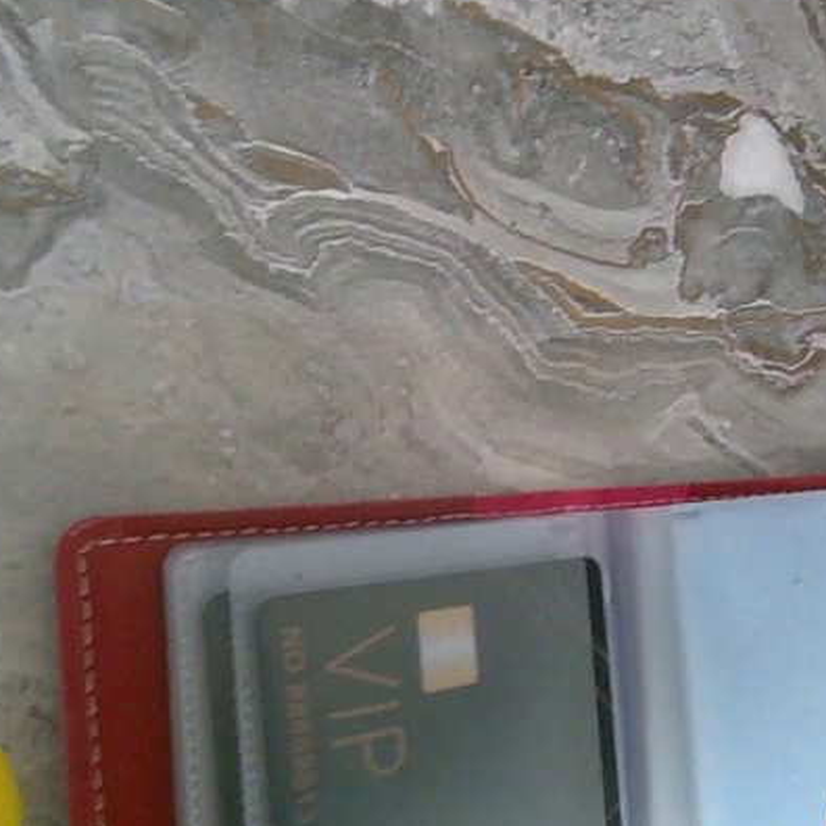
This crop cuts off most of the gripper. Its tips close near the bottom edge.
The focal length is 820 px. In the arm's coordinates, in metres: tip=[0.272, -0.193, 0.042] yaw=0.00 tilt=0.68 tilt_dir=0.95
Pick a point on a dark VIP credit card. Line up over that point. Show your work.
Dark VIP credit card: at (447, 808)
Where the gripper would land: (380, 768)
Error right in the image ≈ 0.009 m
Error up in the image ≈ -0.006 m
Image right, in the arm's axes = (cos(yaw), sin(yaw)) = (cos(0.00), sin(0.00)) = (1.000, 0.000)
Image up, in the arm's axes = (-sin(yaw), cos(yaw)) = (0.000, 1.000)
Move = error right × image right + error up × image up = 0.009 × (1.000, 0.000) + (-0.006) × (0.000, 1.000) = (0.009, -0.006) m
Target = tip + move = (0.272, -0.193) + (0.009, -0.006) = (0.281, -0.199) m
Length of the move = √(0.009² + (-0.006)²) = 0.011 m
Lined up before the move (within 0.02 m)? 0.011 < 0.02, so yes
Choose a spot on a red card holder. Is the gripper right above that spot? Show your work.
Red card holder: at (107, 564)
Where the gripper would land: (380, 768)
Error right in the image ≈ -0.033 m
Error up in the image ≈ 0.027 m
Image right, in the arm's axes = (cos(yaw), sin(yaw)) = (cos(0.00), sin(0.00)) = (1.000, 0.000)
Image up, in the arm's axes = (-sin(yaw), cos(yaw)) = (0.000, 1.000)
Move = error right × image right + error up × image up = -0.033 × (1.000, 0.000) + 0.027 × (0.000, 1.000) = (-0.033, 0.027) m
Target = tip + move = (0.272, -0.193) + (-0.033, 0.027) = (0.239, -0.166) m
Length of the move = √((-0.033)² + 0.027²) = 0.043 m
Lined up (within 0.02 m)? 0.043 ≥ 0.02, so no
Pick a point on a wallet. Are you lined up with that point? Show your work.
Wallet: at (524, 737)
Where the gripper would land: (380, 768)
Error right in the image ≈ 0.022 m
Error up in the image ≈ 0.002 m
Image right, in the arm's axes = (cos(yaw), sin(yaw)) = (cos(0.00), sin(0.00)) = (1.000, 0.000)
Image up, in the arm's axes = (-sin(yaw), cos(yaw)) = (0.000, 1.000)
Move = error right × image right + error up × image up = 0.022 × (1.000, 0.000) + 0.002 × (0.000, 1.000) = (0.022, 0.002) m
Target = tip + move = (0.272, -0.193) + (0.022, 0.002) = (0.294, -0.191) m
Length of the move = √(0.022² + 0.002²) = 0.022 m
Lined up (within 0.02 m)? 0.022 ≥ 0.02, so no
